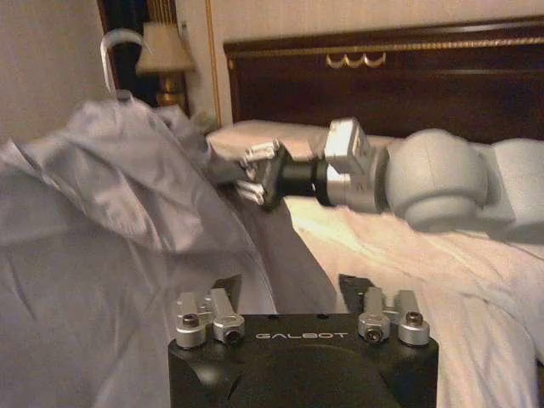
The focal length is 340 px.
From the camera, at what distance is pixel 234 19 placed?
2223mm

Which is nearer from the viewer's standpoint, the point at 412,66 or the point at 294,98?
the point at 412,66

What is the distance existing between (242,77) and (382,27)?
0.970 m

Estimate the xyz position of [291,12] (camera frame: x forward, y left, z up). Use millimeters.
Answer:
(1956, -103, 1154)

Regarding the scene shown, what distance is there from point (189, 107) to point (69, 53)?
135.4 centimetres

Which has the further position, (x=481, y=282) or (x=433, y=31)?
(x=433, y=31)

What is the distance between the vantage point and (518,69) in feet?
4.406

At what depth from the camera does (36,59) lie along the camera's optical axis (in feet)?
9.539

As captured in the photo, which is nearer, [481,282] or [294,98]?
[481,282]

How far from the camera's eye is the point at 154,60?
2335mm

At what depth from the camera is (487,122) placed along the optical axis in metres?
1.477

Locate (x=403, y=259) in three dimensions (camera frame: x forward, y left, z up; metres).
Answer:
(0.809, -0.314, -0.124)

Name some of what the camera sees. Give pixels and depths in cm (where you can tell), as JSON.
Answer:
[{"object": "shirt", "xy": [110, 212]}, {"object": "hook", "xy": [117, 36], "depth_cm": 316.5}]

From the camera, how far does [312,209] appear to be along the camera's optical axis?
1025 millimetres

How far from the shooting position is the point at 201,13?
239.1 cm

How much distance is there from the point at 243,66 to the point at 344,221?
165.9 cm

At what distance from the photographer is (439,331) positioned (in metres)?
0.619

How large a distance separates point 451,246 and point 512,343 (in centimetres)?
26.7
